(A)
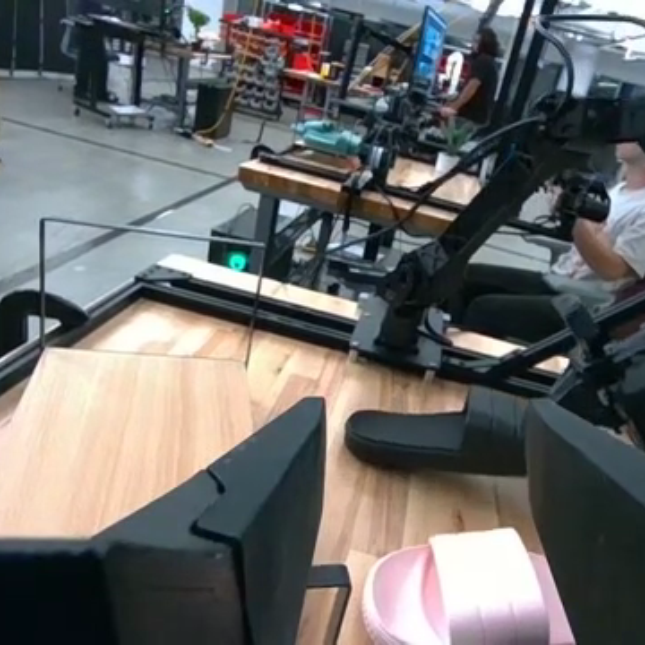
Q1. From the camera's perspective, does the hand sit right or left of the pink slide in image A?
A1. left

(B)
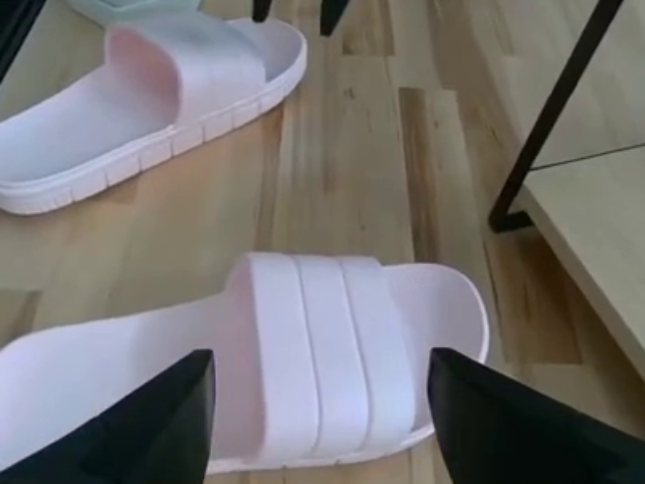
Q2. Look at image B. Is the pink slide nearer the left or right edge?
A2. left

